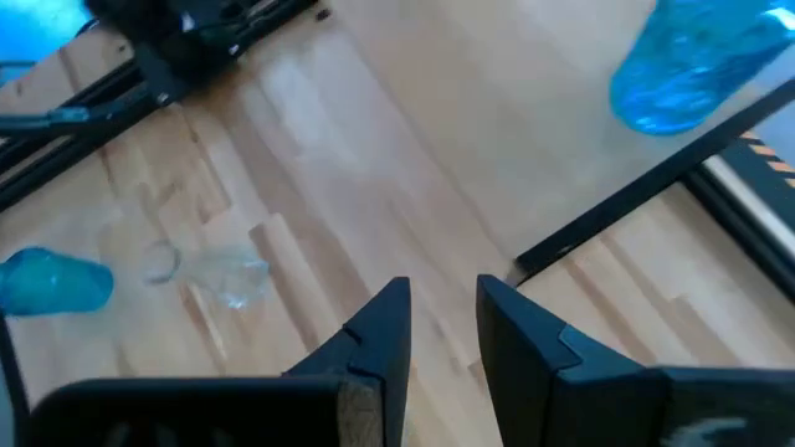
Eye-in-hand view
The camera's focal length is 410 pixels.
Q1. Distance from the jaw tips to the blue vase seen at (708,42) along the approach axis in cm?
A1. 11.1

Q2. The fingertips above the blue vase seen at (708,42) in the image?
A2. no

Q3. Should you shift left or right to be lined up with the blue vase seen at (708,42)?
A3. right

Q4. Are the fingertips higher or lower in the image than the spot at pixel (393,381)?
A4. higher

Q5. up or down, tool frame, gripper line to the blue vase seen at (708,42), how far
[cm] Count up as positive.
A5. 7.0

